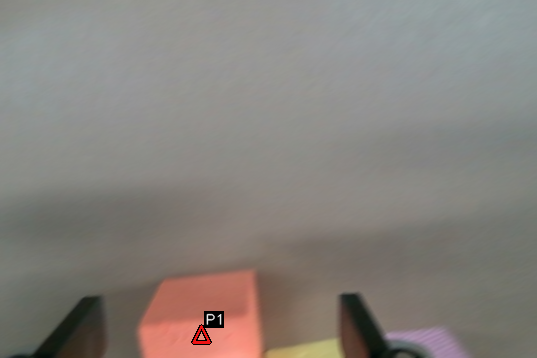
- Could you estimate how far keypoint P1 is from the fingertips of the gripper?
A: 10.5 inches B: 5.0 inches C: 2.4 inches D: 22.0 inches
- C: 2.4 inches
